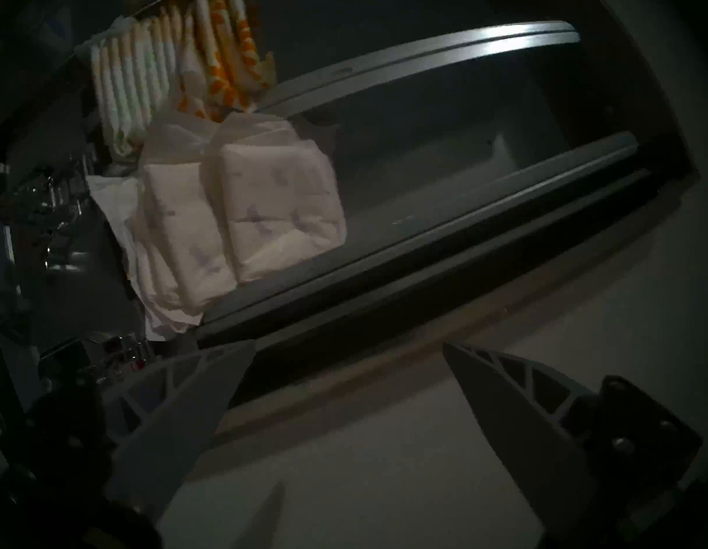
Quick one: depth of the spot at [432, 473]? 8.2 in.
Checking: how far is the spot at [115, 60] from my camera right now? 5.5 in.
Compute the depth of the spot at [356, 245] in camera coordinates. 7.0 in.
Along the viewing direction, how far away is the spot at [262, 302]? 6.8 in.
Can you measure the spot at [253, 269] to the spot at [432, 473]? 8.1 in.
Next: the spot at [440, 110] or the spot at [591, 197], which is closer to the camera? The spot at [591, 197].
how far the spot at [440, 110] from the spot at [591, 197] 6.2 in.
